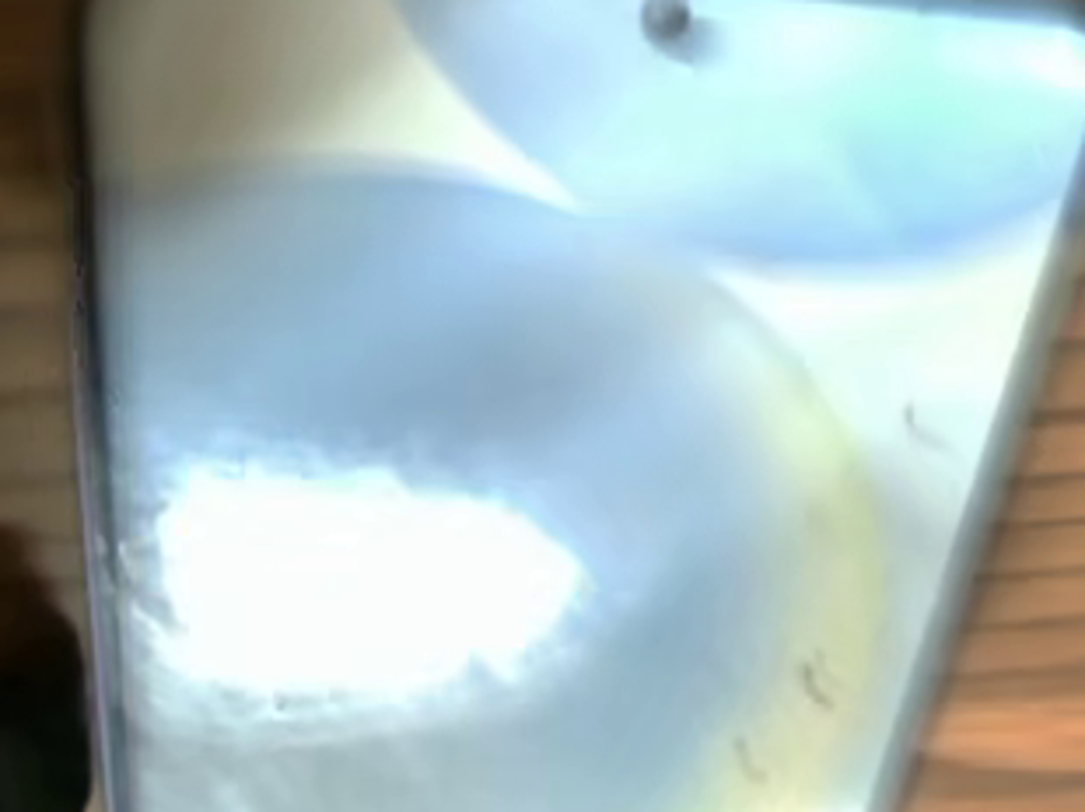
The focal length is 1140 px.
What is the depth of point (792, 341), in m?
0.100
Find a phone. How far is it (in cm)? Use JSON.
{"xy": [586, 201], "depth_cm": 8.8}
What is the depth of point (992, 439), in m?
0.111
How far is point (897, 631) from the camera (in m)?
0.120
